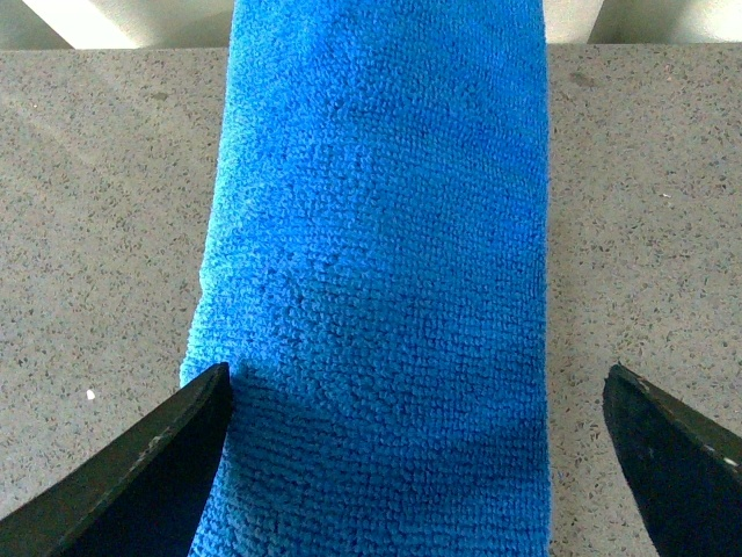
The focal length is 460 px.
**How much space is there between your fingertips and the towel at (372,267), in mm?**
27 mm.

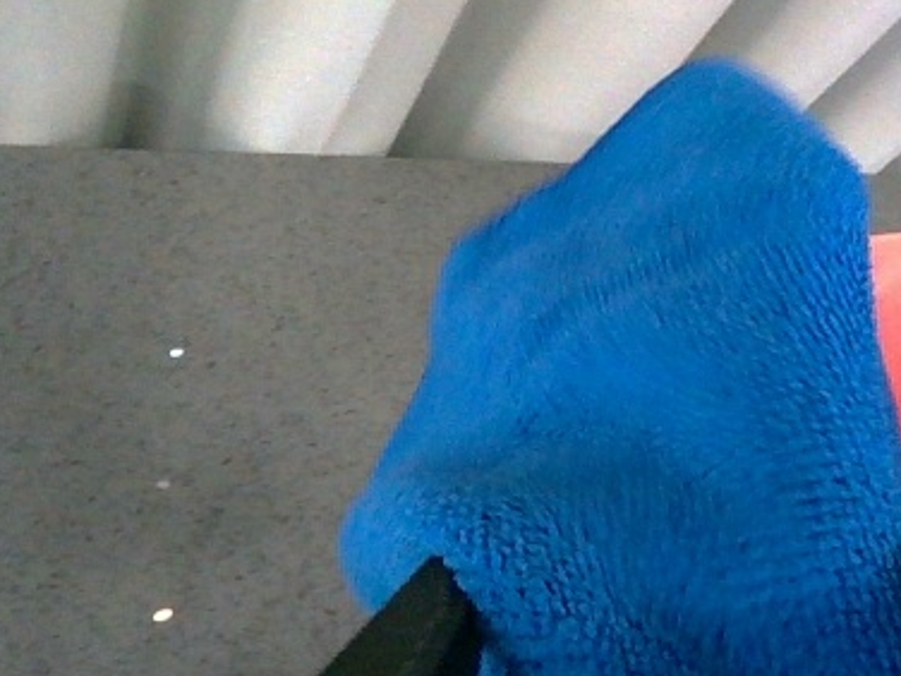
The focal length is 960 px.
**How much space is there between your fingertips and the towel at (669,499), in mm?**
7 mm.

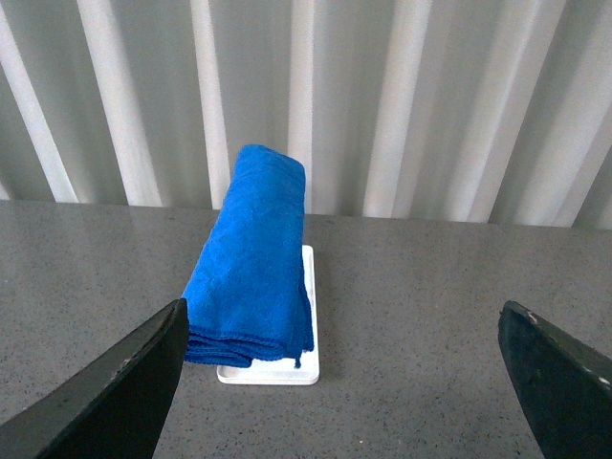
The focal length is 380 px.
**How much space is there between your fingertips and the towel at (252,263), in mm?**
243 mm.

